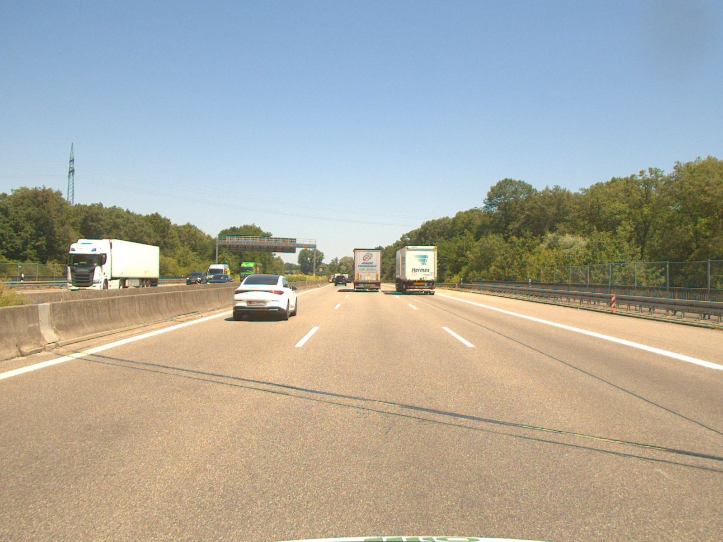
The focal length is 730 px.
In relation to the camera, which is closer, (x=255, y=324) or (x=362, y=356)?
(x=362, y=356)

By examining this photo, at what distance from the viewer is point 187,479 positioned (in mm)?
5756

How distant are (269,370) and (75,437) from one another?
17.7ft

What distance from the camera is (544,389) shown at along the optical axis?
10.2 metres

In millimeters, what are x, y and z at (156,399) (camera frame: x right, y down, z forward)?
(-2649, 1579, 9533)

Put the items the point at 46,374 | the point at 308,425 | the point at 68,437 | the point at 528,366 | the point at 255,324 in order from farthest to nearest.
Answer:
1. the point at 255,324
2. the point at 528,366
3. the point at 46,374
4. the point at 308,425
5. the point at 68,437

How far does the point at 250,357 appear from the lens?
14420 mm

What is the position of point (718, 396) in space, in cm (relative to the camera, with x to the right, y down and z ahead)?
(479, 161, 964)

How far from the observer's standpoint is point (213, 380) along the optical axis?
11355mm

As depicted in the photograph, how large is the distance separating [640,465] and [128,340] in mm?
14192

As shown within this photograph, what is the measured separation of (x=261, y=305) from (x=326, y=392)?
1190 cm

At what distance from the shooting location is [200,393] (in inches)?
387

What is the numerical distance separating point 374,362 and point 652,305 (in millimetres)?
17520

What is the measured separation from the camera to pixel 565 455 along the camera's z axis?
6.43 m

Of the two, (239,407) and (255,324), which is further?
(255,324)

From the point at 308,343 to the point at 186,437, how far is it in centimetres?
1034

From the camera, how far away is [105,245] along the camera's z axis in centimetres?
5823

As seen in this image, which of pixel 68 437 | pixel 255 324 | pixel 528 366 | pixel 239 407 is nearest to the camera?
pixel 68 437

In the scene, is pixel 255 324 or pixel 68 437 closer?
pixel 68 437

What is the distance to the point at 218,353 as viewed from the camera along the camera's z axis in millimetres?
15215

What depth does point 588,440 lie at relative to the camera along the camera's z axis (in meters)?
7.01

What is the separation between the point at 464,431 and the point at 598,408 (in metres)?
2.13

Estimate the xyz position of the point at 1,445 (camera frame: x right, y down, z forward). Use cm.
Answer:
(-341, 158, 703)
